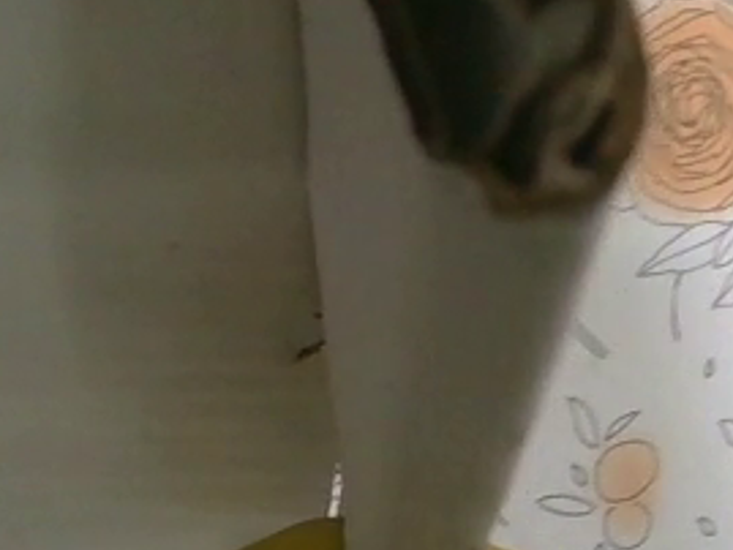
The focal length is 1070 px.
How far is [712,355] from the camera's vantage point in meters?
0.19

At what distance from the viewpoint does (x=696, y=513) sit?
0.648 feet

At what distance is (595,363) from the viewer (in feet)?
0.61

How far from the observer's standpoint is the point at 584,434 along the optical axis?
18.7 cm

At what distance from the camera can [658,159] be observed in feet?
0.60

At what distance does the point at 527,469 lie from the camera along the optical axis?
184mm

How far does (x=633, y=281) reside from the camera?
7.30 inches

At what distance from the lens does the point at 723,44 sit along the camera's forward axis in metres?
0.18

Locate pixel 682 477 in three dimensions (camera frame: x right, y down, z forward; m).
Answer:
(0.057, 0.036, 0.195)

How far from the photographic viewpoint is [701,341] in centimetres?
19.2
